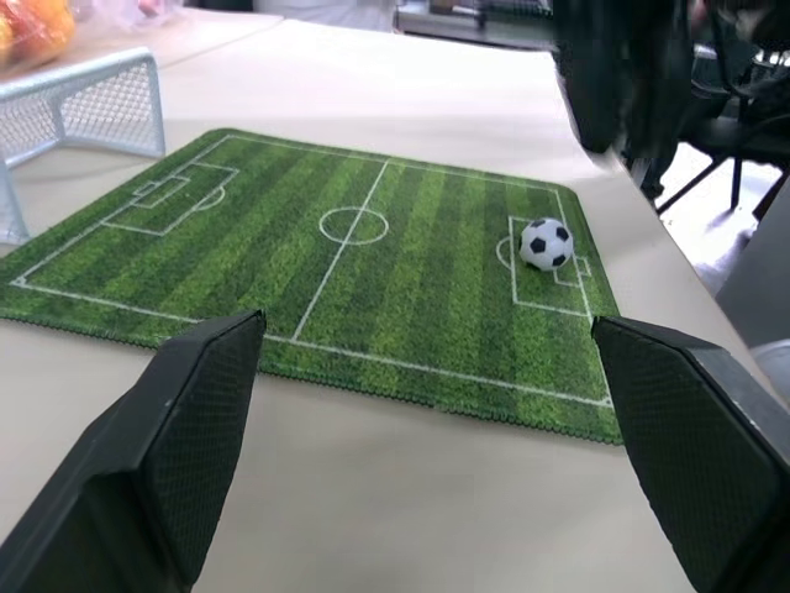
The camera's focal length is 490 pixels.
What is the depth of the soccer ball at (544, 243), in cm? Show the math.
Actual span ≈ 2.3 cm
Edge pixels: (527, 226), (564, 263)
Span in pixels = sqrt((564 - 527)^2 + (263 - 226)^2) = 52 px
Distance from the camera = focal length * actual span / span in pixels = 490 * 2.3 / 52 = 21.7 cm
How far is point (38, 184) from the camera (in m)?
0.25
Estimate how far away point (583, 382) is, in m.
0.17
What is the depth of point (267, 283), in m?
0.19
